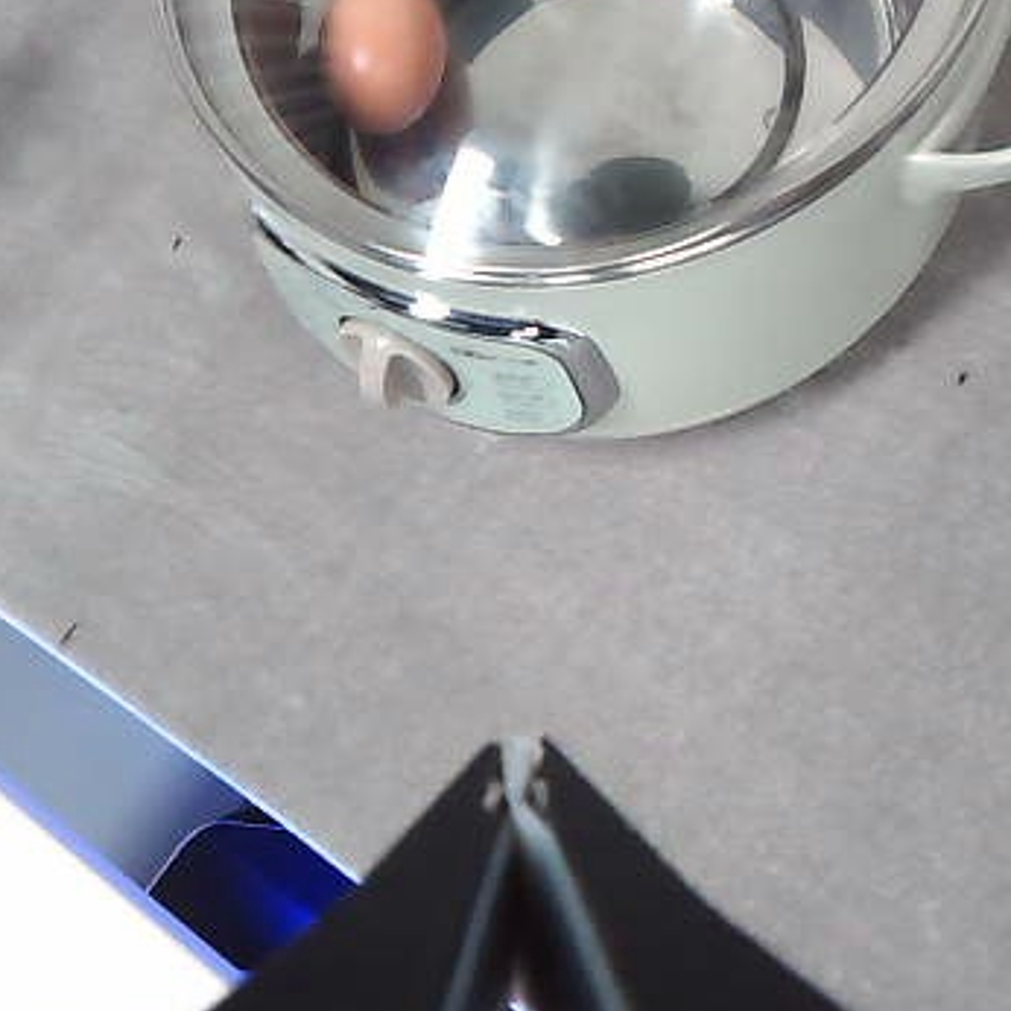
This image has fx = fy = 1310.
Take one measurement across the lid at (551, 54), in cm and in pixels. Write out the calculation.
Physical span ≈ 21.3 cm
Edge pixels: (182, 54), (954, 54)
Span in the image = 954 - 182 = 772 px
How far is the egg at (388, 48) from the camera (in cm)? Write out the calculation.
Physical span ≈ 4.3 cm
Edge pixels: (322, 48), (445, 48)
Span in the image = 445 - 322 = 123 px
Distance from the camera = focal length · physical span / span in the image = 1310 · 4.3 / 123 = 45.8 cm
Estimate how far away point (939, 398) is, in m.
0.450
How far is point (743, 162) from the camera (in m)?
0.446
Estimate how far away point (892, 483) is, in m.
0.445
